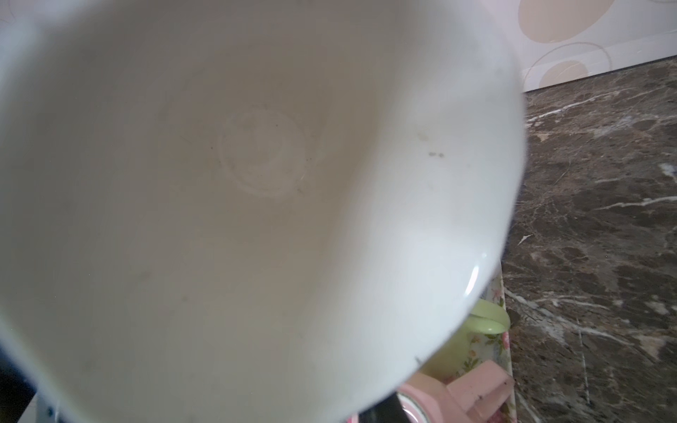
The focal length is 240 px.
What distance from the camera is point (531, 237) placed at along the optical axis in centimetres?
25.9

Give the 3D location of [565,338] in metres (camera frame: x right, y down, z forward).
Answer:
(0.194, 0.102, 0.201)

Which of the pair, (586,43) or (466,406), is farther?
(586,43)

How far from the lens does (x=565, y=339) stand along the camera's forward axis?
0.656 feet

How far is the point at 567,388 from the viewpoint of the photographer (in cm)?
18.4

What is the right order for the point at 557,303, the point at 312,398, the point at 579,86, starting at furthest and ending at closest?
the point at 579,86 > the point at 557,303 > the point at 312,398

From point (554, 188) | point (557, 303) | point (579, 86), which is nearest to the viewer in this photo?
point (557, 303)

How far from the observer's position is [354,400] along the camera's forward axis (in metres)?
0.062

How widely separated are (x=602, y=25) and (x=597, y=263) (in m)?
0.331

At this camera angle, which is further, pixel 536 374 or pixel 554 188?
pixel 554 188

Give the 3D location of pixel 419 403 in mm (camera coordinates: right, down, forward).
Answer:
(47, 102, 134)

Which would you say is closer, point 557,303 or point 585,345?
point 585,345

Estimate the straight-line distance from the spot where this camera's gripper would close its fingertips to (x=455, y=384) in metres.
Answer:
0.112

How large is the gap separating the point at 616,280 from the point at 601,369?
73 mm

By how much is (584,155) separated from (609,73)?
16.1 cm

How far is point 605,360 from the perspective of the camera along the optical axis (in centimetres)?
18.2

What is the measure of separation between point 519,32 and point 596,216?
0.299 metres

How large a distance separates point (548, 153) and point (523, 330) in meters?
0.219

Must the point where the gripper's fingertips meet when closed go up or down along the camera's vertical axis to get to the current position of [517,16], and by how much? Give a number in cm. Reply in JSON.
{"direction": "up", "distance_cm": 32.6}

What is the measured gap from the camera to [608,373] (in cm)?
17.7

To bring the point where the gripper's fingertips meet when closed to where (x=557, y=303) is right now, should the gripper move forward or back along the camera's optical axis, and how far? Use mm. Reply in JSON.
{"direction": "forward", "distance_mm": 121}

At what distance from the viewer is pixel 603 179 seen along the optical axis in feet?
0.837

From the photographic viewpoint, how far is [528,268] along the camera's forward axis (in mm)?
244

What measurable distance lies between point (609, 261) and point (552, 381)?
0.114 meters

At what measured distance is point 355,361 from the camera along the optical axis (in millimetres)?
73

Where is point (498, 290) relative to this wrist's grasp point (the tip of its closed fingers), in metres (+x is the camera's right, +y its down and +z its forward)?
(0.163, 0.025, 0.145)

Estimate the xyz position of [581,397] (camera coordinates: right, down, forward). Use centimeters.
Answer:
(18.4, 13.2, 17.8)
